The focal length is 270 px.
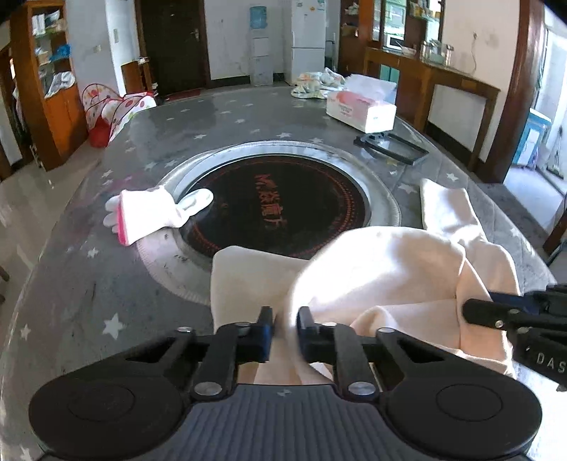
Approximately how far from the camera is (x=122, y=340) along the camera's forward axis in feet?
0.59

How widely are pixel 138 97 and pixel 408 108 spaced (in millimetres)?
2804

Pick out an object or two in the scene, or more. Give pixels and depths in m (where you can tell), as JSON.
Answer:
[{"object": "grey quilted star-print worktop", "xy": [88, 283], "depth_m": 0.218}, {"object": "steel ring", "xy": [280, 198]}]

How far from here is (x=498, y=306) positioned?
0.428 ft

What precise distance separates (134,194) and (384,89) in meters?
0.46

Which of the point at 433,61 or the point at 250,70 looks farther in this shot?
the point at 250,70

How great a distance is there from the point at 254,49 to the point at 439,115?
273.5 cm

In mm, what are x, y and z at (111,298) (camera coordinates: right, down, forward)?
(-165, 47, 208)

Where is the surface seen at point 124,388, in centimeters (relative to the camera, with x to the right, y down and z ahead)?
(-4.1, 3.6, 5.1)

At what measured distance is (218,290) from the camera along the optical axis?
0.640 ft

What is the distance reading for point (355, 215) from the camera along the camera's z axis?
28.7 cm

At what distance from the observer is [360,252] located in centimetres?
17.2

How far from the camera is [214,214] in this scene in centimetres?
29.1

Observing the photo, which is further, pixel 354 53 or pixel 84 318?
pixel 354 53

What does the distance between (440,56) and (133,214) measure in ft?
7.41

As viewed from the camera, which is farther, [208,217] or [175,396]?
[208,217]

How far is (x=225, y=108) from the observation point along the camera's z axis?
56.6 cm

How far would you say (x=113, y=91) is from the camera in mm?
2290
